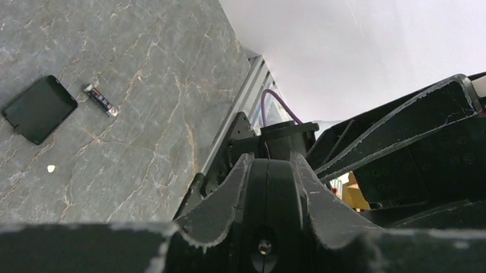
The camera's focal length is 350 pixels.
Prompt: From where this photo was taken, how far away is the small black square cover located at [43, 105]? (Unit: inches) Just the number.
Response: 12

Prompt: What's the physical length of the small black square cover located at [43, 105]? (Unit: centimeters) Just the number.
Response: 6

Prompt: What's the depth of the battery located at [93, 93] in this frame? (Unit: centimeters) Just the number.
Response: 35

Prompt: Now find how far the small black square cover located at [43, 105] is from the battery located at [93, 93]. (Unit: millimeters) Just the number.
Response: 54

